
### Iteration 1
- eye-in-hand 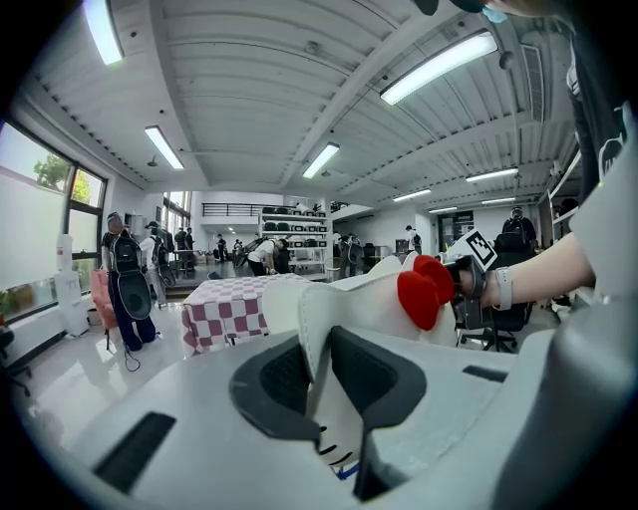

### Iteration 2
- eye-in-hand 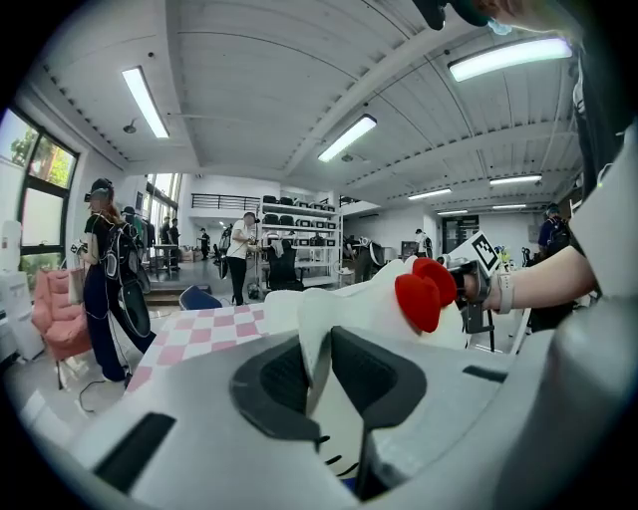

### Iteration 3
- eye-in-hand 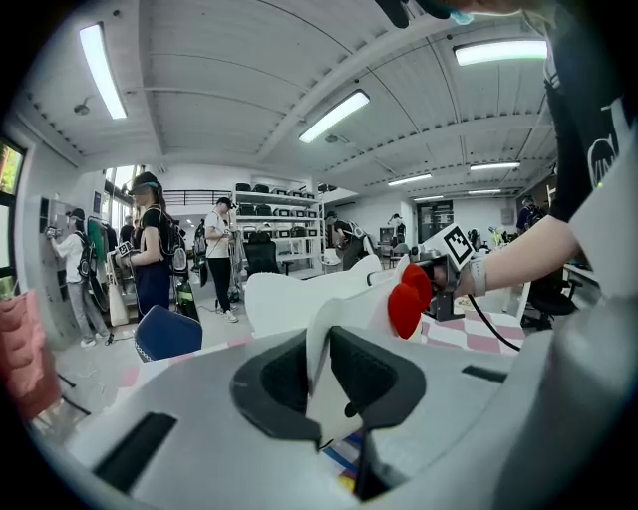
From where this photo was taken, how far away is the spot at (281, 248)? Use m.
Approximately 4.07 metres.
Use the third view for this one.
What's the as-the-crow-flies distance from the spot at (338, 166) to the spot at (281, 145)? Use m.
Approximately 1.66 metres.
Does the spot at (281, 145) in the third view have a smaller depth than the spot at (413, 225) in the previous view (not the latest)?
Yes.
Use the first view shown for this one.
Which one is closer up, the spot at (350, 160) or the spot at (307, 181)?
The spot at (350, 160).
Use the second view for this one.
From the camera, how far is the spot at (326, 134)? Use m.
Approximately 2.18 metres.
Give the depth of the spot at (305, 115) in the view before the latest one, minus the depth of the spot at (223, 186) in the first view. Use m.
-1.76 metres.
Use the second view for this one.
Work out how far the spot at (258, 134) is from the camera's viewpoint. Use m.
Approximately 2.07 metres.
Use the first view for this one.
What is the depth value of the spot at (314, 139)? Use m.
Approximately 2.12 metres.
